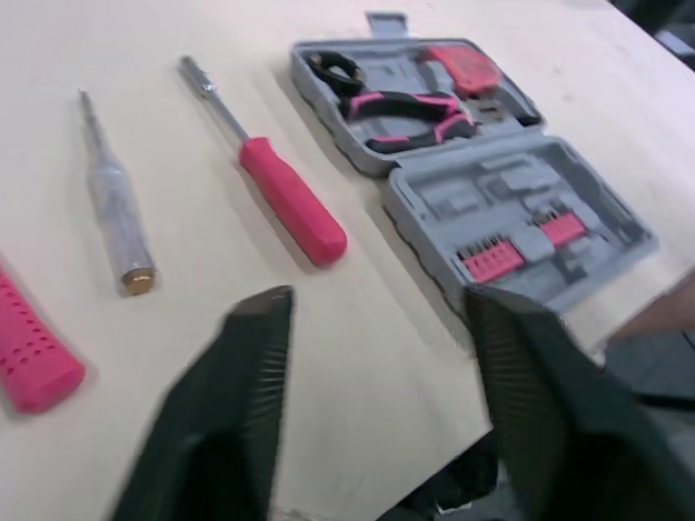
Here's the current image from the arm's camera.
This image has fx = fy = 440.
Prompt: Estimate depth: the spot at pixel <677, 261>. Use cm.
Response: 35.4

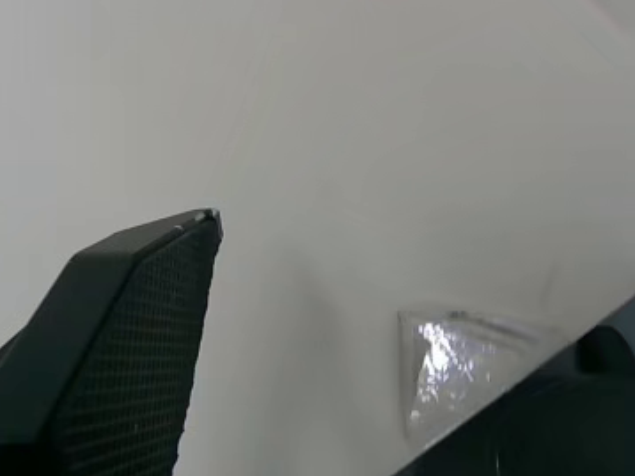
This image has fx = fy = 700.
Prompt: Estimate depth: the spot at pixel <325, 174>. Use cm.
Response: 17.3

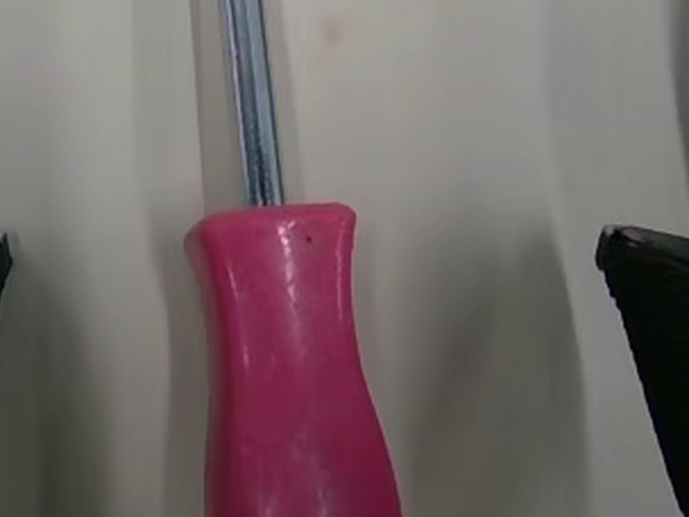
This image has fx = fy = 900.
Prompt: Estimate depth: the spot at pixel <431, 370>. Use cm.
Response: 11.4

